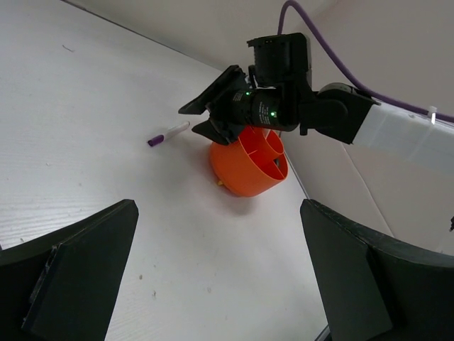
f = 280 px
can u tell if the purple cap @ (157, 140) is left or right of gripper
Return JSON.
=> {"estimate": "left"}
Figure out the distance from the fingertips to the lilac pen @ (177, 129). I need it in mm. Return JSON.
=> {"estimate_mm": 403}
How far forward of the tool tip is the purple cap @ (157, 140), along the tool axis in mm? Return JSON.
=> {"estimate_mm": 257}
